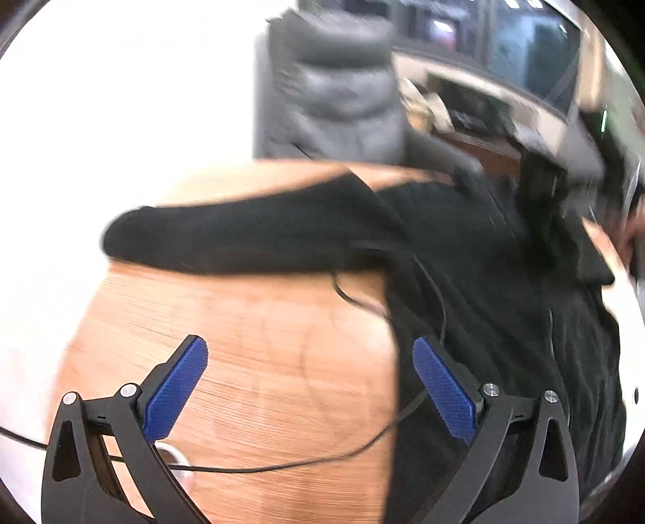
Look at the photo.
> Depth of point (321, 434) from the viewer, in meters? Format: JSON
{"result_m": 0.184}
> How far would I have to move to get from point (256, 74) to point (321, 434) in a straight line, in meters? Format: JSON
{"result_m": 1.053}
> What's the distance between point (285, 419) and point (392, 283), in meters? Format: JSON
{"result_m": 0.186}
